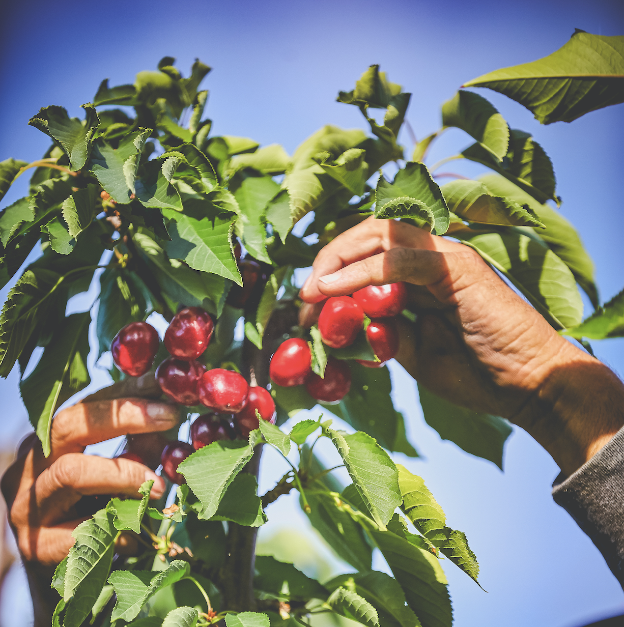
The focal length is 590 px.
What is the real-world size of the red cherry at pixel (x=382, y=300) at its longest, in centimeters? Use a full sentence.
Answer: Based on the photo, the length of the red cherry at pixel (x=382, y=300) is estimated at 2.4 cm.
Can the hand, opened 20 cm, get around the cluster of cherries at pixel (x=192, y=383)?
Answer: Yes
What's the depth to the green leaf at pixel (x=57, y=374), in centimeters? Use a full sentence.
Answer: In camera coordinates, the green leaf at pixel (x=57, y=374) has a depth of 31.1 cm.
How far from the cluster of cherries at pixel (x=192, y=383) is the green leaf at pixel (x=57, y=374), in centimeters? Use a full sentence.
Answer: The real-world distance between the green leaf at pixel (x=57, y=374) and the cluster of cherries at pixel (x=192, y=383) is approximately 7.4 cm.
